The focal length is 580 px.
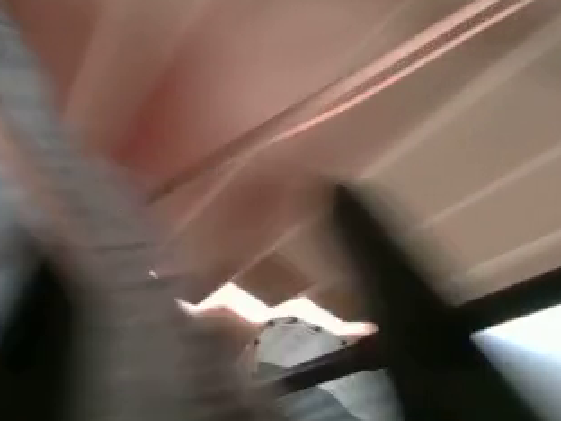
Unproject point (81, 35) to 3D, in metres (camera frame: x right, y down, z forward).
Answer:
(-0.187, -0.167, 0.528)

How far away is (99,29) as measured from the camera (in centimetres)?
52.4

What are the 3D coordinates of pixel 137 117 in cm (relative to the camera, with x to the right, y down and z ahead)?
(-16.4, -10.6, 65.2)

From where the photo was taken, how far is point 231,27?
0.545 meters

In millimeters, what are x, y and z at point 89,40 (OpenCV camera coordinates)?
(-182, -163, 534)

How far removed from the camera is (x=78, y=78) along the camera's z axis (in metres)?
0.579

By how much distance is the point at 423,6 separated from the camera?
550 mm

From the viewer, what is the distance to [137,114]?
0.648 m

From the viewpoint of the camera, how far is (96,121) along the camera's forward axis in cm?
65.0

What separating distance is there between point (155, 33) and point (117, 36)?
1.42 inches

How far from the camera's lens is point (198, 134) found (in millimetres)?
691

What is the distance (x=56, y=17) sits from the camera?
0.503 meters

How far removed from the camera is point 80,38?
20.87 inches
